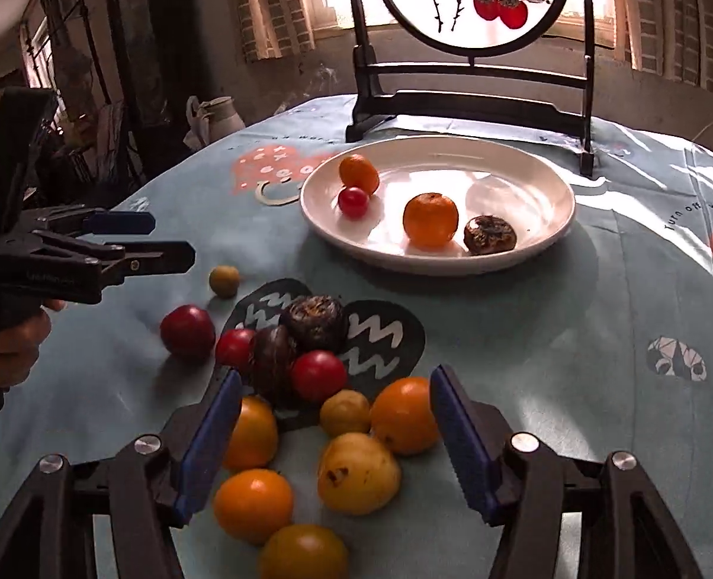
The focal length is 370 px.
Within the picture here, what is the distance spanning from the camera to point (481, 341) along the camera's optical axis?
0.217 m

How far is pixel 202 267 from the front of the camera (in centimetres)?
31.8

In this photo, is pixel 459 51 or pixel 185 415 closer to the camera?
pixel 185 415

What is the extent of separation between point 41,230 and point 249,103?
59.43 inches

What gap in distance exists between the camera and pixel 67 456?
0.573 feet

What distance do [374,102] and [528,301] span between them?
433 mm

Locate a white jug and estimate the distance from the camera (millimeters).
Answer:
(216, 115), 990 millimeters

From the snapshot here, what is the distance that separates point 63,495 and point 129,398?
195 mm

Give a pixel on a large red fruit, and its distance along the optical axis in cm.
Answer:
[188, 331], 21.8 cm

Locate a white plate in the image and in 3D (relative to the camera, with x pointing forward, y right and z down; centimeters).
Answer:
(551, 183), at (31.3, 19.3, -10.2)

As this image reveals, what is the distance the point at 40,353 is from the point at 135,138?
75.69 inches

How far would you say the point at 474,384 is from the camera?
19.5 cm

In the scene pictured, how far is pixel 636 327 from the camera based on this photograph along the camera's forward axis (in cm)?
19.2

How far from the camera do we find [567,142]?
0.456 metres

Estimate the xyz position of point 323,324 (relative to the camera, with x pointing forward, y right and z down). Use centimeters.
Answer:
(22.1, -2.0, 2.1)

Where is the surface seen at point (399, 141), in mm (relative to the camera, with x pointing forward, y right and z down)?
(413, 53, -178)

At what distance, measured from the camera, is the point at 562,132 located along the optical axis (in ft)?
1.369

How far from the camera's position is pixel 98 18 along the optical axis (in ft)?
3.972

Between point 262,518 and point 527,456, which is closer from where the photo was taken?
point 527,456

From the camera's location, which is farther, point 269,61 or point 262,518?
point 269,61
